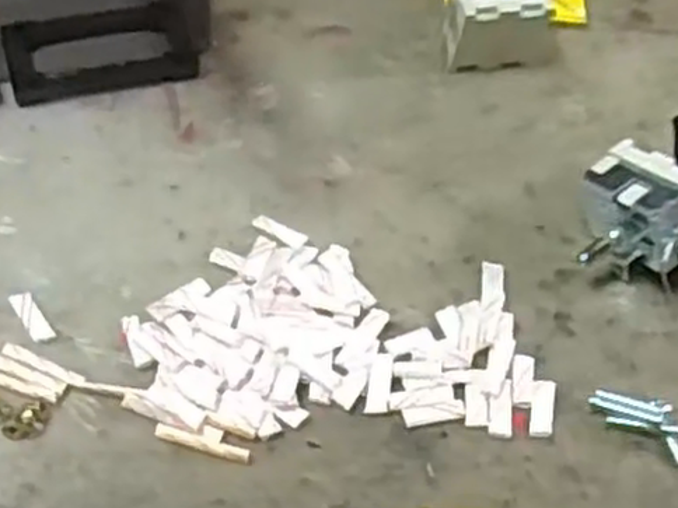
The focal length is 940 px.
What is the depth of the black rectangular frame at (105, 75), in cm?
38.6
